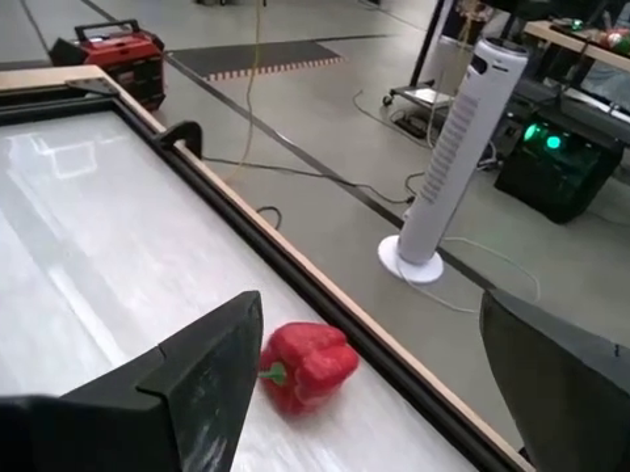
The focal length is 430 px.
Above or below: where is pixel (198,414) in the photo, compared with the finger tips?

below

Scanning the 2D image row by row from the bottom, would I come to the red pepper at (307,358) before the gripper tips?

yes

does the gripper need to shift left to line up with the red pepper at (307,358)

yes

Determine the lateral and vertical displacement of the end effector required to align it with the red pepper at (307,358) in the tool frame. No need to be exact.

left 0.03 meters; down 0.16 meters

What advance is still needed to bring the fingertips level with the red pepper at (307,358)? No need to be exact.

0.19 meters

